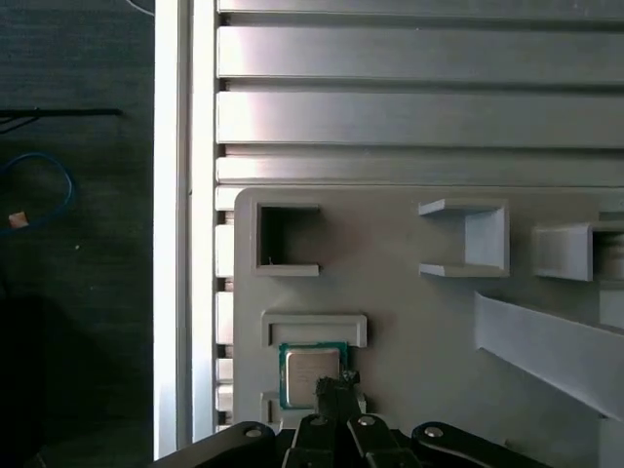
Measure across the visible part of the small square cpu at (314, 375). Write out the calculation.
True size ≈ 3.2 cm
Edges: (280, 375), (338, 375)
Apparent size = 338 - 280 = 58 px
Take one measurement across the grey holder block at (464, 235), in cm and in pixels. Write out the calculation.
True size ≈ 3.9 cm
Edges: (464, 198), (464, 277)
Apparent size = 277 - 198 = 79 px
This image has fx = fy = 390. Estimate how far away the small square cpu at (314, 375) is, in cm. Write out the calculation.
Distance = focal length · true size / apparent size = 390 · 3.2 / 58 = 21.5 cm
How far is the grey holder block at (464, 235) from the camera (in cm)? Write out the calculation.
Distance = focal length · true size / apparent size = 390 · 3.9 / 79 = 19.3 cm
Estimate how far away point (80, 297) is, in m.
1.059
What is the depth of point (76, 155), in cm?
107.2
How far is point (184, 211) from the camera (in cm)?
23.3
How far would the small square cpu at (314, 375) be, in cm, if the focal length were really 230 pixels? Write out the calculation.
Distance = focal length · true size / apparent size = 230 · 3.2 / 58 = 12.7 cm
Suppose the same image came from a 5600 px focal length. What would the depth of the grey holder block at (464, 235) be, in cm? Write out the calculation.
Distance = focal length · true size / apparent size = 5600 · 3.9 / 79 = 276.5 cm
